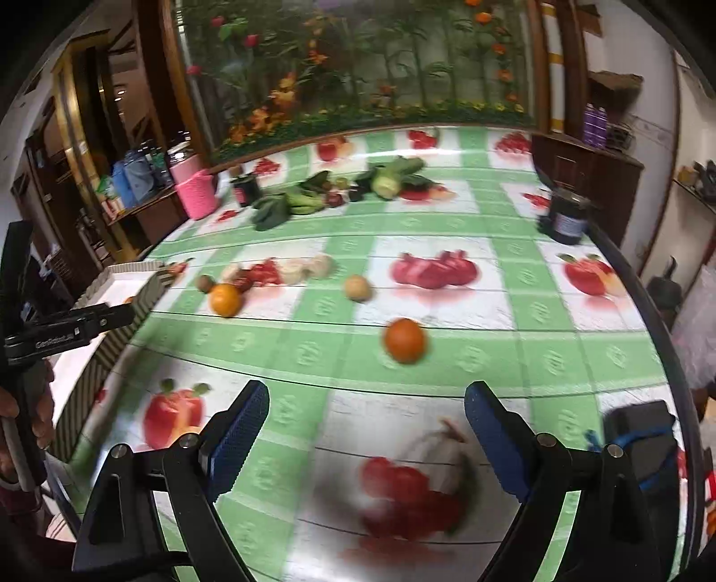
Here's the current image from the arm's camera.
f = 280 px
> Could you check which is nearer to the camera, the spot at x=315, y=140 or the spot at x=334, y=442?
That would be the spot at x=334, y=442.
> Could you check which is nearer to the camera, the spot at x=278, y=452 or the spot at x=277, y=345?
the spot at x=278, y=452
> Does the spot at x=169, y=353 lie farther from the camera than the spot at x=295, y=136?
no
> What is the distance between the spot at x=295, y=136 and the spot at x=334, y=442, measured point to point?
My estimate is 1398mm.
> How far from the camera would you say the spot at x=357, y=281 is?
236mm from the camera.
> I need the actual distance from the spot at x=357, y=281 to the spot at x=315, y=140, not the on-screen one.
I get 1156mm.
